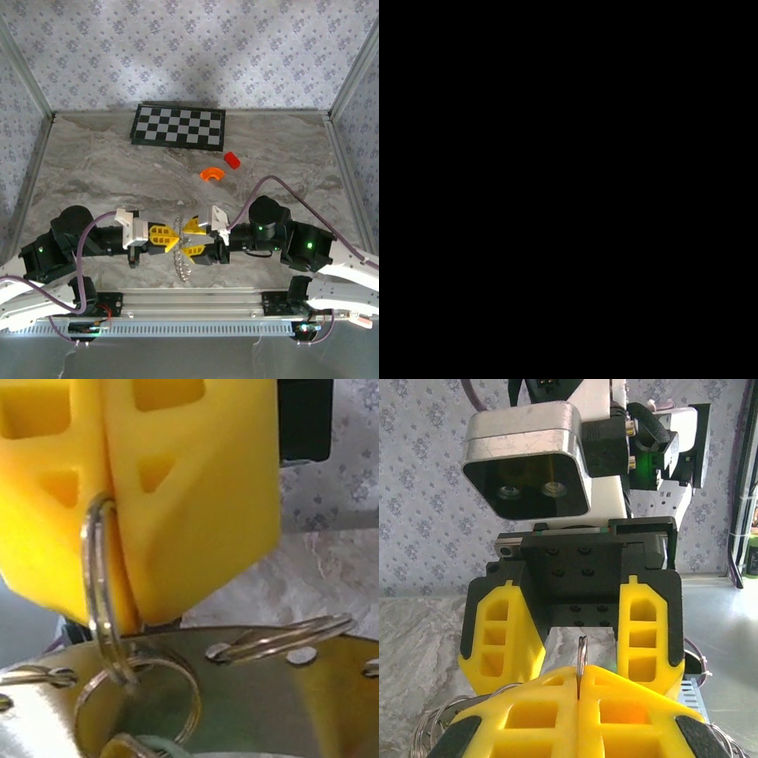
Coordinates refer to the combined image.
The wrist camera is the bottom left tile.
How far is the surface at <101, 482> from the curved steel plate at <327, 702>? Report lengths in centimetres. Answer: approx. 4.5 cm
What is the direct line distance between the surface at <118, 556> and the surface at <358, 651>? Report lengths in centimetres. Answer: approx. 3.6 cm
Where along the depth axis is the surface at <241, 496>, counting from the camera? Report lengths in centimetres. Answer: approx. 8.1 cm
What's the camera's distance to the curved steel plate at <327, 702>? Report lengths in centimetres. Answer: approx. 8.0 cm
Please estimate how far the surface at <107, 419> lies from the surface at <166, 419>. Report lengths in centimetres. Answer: approx. 0.8 cm
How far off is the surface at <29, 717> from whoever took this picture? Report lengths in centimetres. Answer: approx. 8.0 cm
